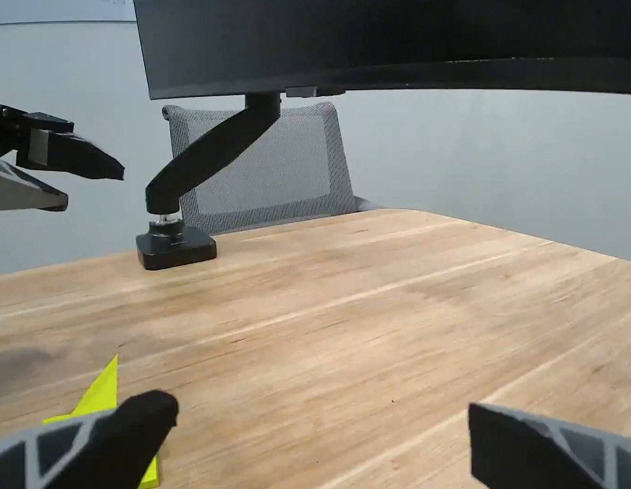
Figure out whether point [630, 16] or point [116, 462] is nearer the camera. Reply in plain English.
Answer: Between point [116, 462] and point [630, 16], the lens is nearest to point [116, 462].
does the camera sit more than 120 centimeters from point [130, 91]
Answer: yes
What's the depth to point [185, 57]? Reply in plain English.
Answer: The distance between the lens and point [185, 57] is 53.0 centimeters.
